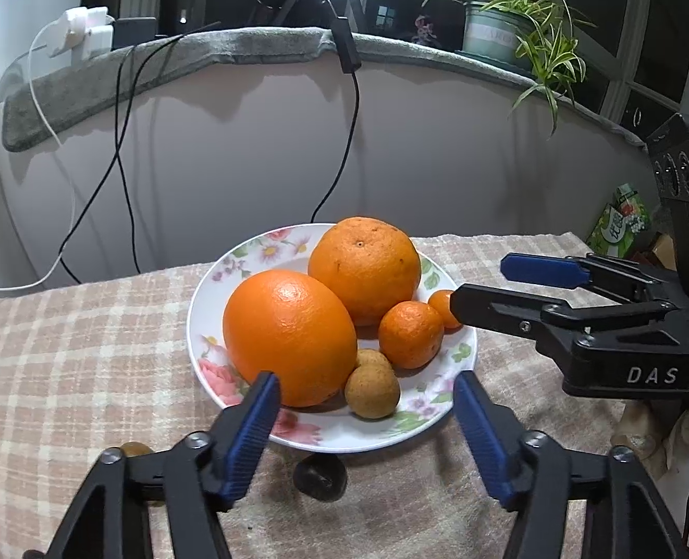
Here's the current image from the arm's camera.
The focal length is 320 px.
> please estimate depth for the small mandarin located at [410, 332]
Somewhere near 16.7cm.
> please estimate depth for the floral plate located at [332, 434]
Somewhere near 13.6cm.
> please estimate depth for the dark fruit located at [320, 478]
Somewhere near 12.8cm.
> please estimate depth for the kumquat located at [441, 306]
Somewhere near 18.6cm.
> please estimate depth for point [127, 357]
Somewhere near 17.9cm.
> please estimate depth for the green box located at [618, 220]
Somewhere near 55.6cm.
